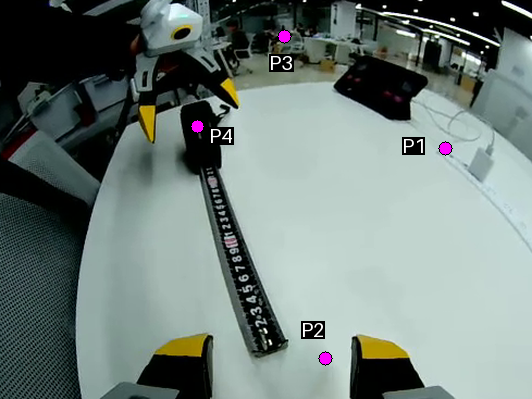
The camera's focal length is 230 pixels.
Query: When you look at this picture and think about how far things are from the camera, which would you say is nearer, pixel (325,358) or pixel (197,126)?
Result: pixel (325,358)
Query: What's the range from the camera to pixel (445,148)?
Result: roughly 356 mm
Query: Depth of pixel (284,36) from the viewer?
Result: roughly 3823 mm
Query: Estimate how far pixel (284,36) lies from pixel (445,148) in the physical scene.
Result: roughly 4733 mm
